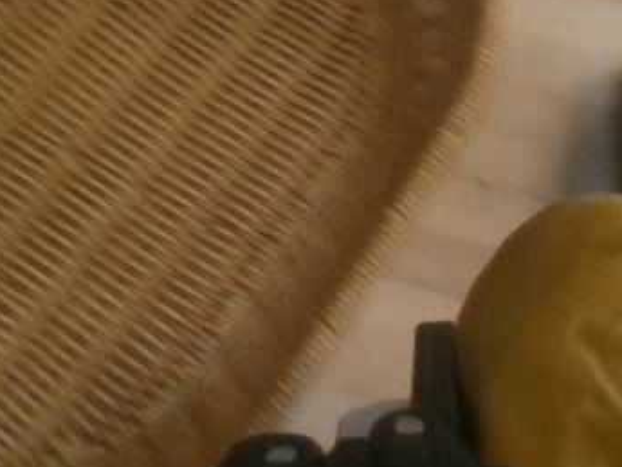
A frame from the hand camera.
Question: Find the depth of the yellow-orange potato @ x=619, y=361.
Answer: 0.149 m, roughly.

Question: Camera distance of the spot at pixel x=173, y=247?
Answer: It's 0.436 m away.

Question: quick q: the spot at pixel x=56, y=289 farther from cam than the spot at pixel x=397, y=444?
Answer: Yes

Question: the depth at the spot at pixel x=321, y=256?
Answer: Looks like 0.430 m.

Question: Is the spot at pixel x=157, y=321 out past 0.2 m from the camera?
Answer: Yes

